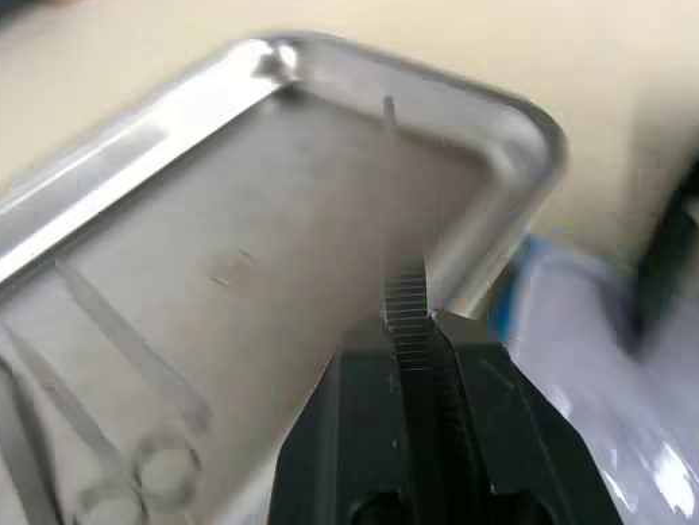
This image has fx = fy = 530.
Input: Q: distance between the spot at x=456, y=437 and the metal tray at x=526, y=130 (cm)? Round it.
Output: 22 cm
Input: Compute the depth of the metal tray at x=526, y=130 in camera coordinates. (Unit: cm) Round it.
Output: 25 cm
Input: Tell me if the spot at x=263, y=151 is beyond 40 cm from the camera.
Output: No
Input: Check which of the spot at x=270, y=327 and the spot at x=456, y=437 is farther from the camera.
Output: The spot at x=270, y=327
